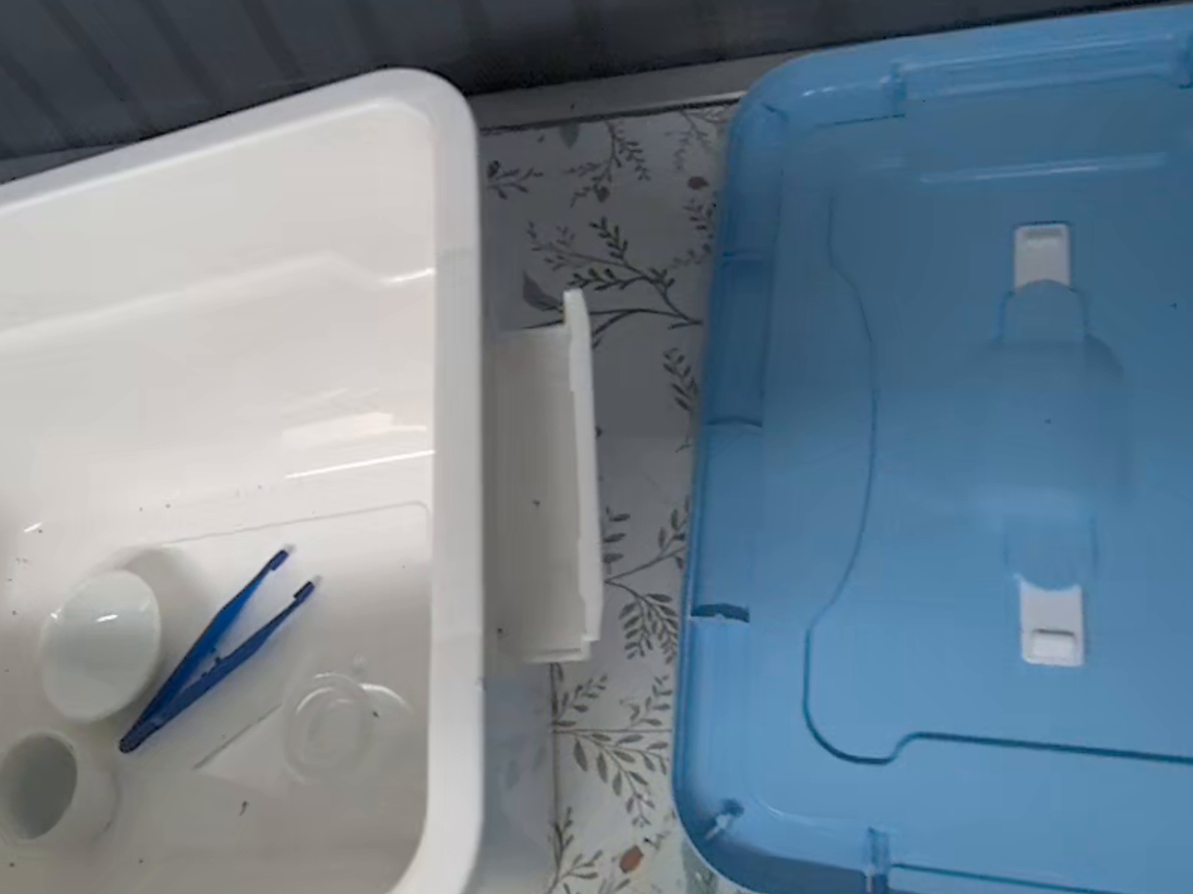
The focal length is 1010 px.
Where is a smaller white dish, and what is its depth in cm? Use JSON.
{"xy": [107, 627], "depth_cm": 45.0}
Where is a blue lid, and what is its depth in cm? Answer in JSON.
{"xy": [1117, 677], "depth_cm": 33.1}
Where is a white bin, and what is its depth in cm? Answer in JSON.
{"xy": [156, 365], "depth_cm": 40.3}
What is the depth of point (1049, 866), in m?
0.318
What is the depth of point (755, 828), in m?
0.353
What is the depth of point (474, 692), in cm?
22.2
